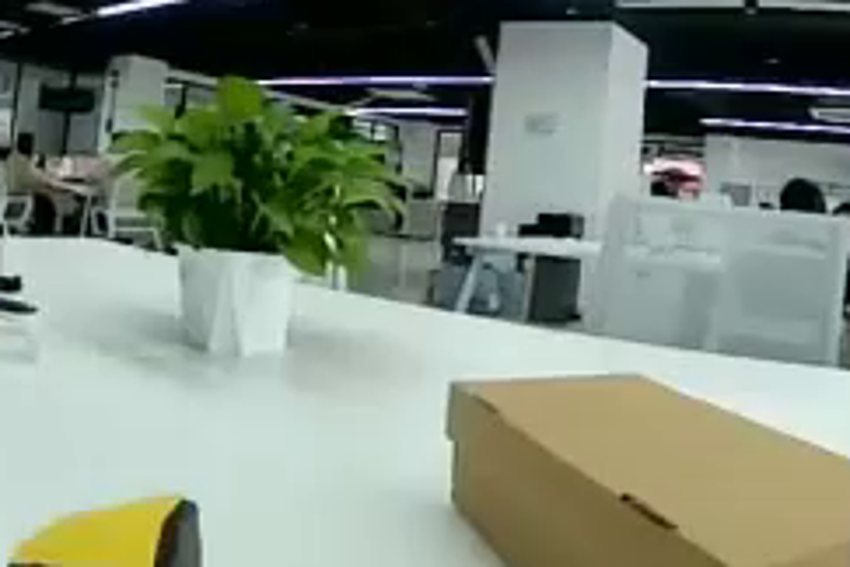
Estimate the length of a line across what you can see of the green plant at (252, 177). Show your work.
True span ≈ 17.6 cm
Edge pixels: (237, 249), (268, 102)
Apparent span = √((268 − 237)² + (249 − 102)²) = 150 px
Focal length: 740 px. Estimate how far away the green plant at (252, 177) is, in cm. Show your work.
Distance from the camera = focal length × true span / apparent span = 740 × 17.6 / 150 = 86.8 cm
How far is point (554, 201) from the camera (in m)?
5.697
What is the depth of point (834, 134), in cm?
534.5
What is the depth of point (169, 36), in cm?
526.7
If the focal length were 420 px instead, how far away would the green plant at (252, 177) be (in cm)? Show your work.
Distance from the camera = focal length × true span / apparent span = 420 × 17.6 / 150 = 49.3 cm
